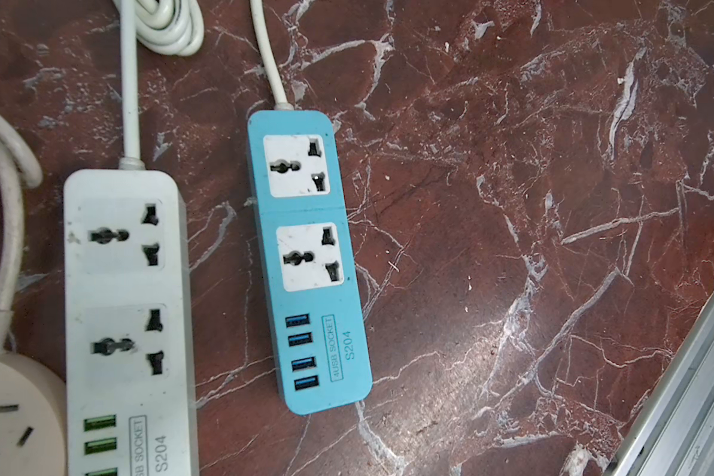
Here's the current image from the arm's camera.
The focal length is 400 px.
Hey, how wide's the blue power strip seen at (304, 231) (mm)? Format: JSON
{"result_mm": 49}

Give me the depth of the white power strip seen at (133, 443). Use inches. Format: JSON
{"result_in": 7.3}

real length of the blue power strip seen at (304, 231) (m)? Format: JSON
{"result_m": 0.158}

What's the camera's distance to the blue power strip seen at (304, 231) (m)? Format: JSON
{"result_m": 0.226}

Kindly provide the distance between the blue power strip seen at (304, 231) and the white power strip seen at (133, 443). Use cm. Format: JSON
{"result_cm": 12.7}

